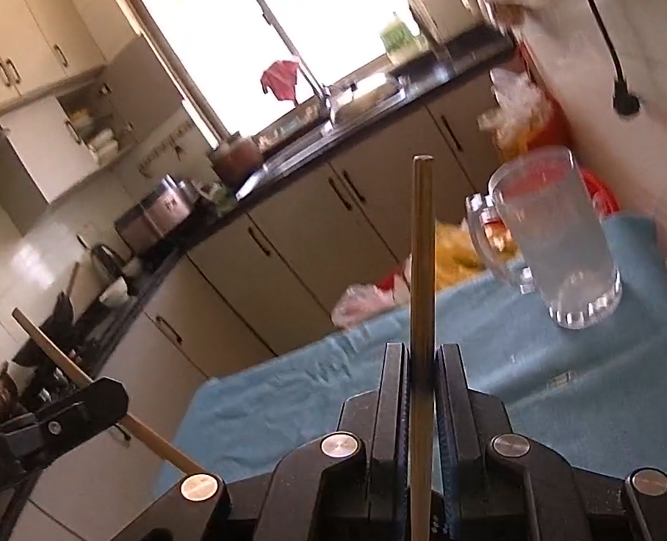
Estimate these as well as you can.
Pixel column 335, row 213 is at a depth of 155 centimeters.
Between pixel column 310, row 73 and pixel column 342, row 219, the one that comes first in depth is pixel column 342, row 219.
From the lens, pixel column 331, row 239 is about 161 centimeters away.
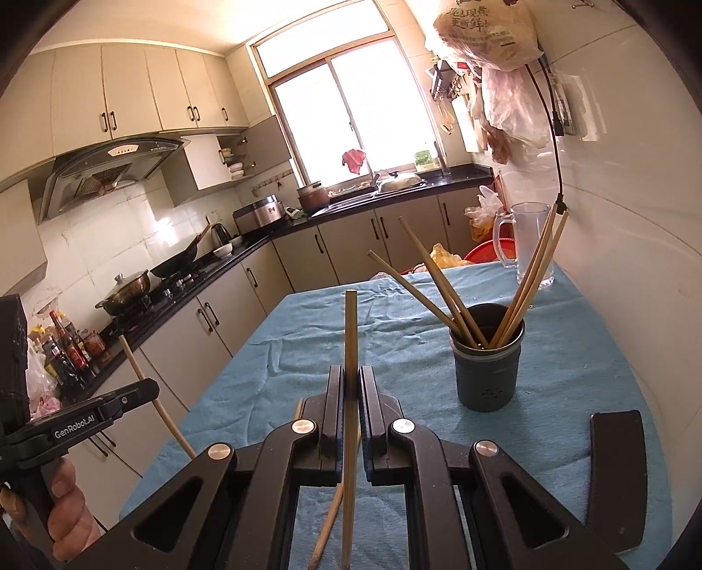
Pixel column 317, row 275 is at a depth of 179 centimeters.
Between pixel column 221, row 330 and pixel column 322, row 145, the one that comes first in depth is pixel column 221, row 330.
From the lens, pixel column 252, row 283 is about 152 centimeters away.
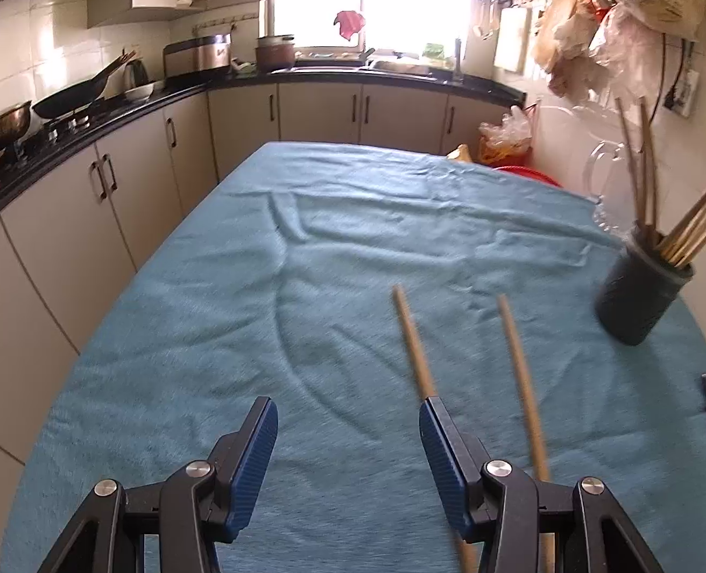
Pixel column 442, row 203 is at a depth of 40 centimeters.
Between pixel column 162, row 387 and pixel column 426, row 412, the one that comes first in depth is pixel column 426, row 412.
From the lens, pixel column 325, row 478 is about 15 centimeters away.
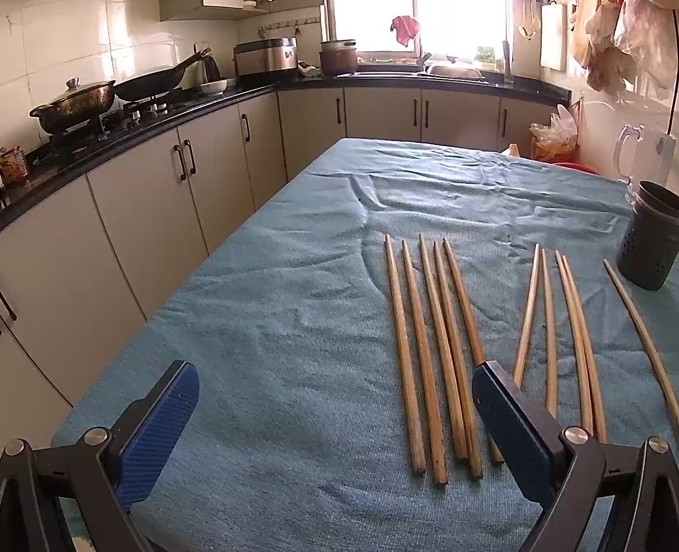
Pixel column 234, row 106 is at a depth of 121 centimeters.
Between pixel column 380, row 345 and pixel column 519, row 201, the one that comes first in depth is pixel column 380, row 345.
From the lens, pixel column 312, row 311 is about 27 centimeters away.
